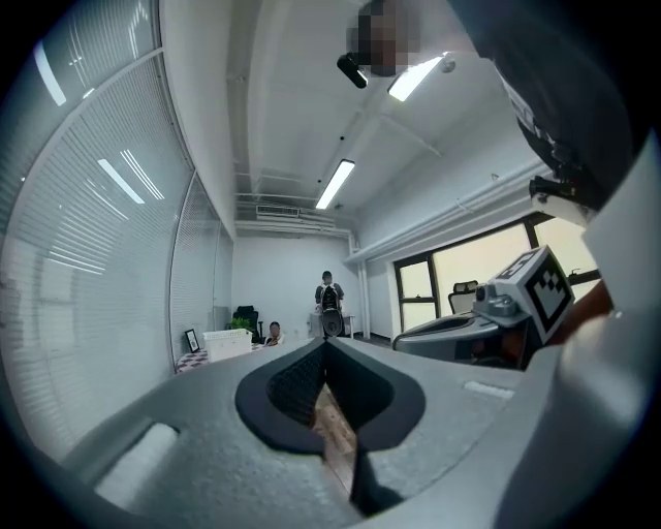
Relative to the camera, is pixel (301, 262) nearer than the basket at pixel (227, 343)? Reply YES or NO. NO.
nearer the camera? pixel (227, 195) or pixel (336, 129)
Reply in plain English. Pixel (336, 129) is in front.
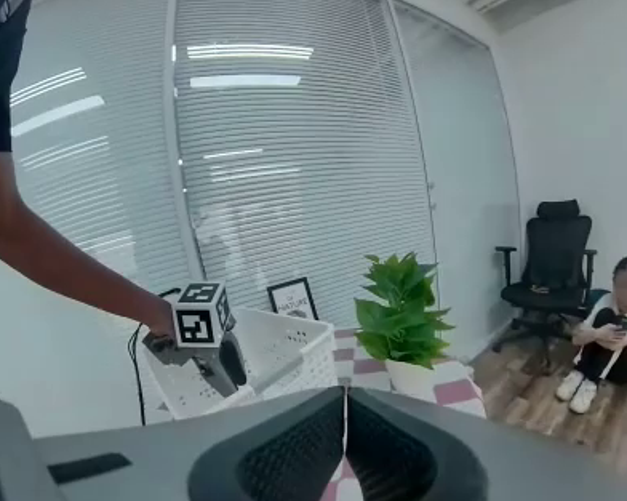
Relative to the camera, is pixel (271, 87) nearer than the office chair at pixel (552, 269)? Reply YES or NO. YES.
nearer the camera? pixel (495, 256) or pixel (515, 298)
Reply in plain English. Pixel (515, 298) is in front.
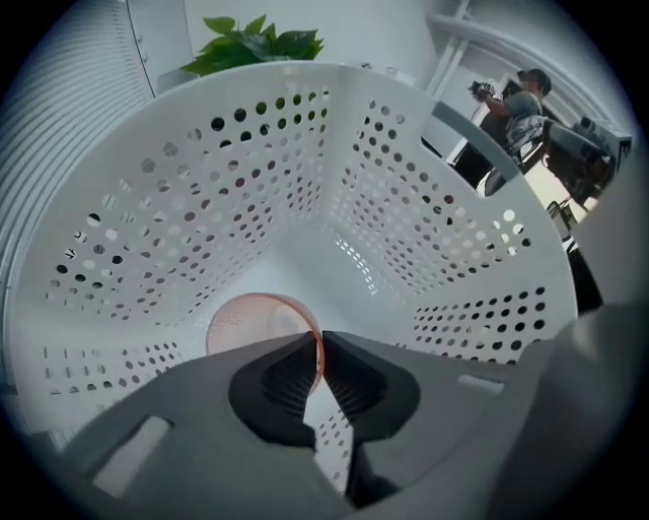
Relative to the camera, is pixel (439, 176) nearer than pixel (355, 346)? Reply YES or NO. NO.
